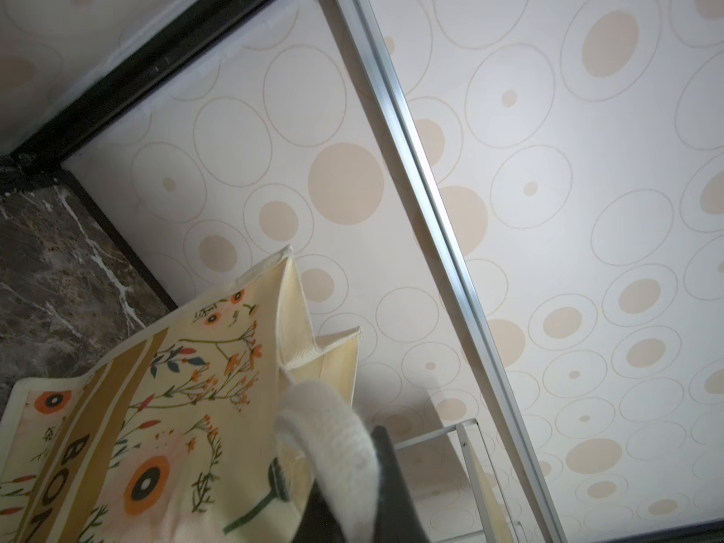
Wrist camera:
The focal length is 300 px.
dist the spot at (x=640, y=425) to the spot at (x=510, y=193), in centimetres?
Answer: 52.6
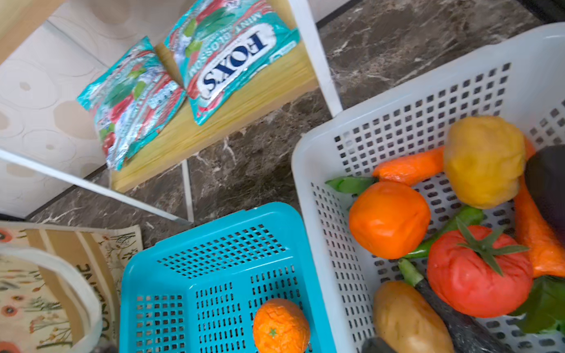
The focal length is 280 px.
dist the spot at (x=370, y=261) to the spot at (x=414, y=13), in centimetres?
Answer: 35.3
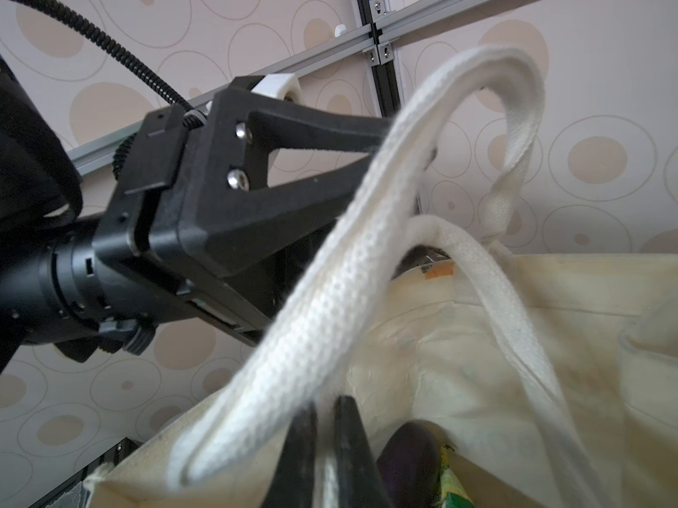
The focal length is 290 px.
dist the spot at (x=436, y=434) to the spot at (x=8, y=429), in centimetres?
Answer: 62.4
